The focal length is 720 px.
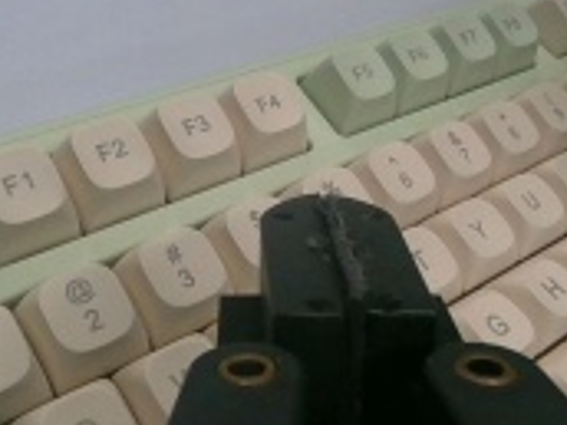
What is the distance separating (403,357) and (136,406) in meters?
0.056

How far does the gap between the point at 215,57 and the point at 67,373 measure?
133mm

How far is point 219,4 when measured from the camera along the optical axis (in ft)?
0.793

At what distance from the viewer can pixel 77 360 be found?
11.4cm

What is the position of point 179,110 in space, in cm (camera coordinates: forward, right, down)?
(14.7, -2.1, -2.1)

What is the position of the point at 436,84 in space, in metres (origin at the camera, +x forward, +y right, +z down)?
(0.184, 0.038, -0.032)

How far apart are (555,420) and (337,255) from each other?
0.098ft

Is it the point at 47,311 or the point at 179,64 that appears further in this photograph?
the point at 179,64

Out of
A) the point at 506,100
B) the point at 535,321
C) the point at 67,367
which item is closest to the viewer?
the point at 67,367

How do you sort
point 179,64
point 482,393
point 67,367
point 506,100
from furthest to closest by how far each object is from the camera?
point 179,64 > point 506,100 > point 67,367 > point 482,393

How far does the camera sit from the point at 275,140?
0.511 feet

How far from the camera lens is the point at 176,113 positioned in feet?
0.480

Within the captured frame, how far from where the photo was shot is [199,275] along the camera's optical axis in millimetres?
129

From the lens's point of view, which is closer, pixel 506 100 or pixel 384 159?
pixel 384 159

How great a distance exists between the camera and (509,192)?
16.8cm

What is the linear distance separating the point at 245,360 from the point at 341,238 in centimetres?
2.2

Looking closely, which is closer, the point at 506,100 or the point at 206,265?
the point at 206,265

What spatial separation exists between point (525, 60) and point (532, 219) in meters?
0.061

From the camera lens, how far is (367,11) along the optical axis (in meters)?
0.261

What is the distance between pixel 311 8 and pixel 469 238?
128 millimetres

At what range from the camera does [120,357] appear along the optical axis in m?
0.119

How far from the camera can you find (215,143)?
0.480 feet

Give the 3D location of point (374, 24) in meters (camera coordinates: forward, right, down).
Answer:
(0.257, 0.031, -0.066)
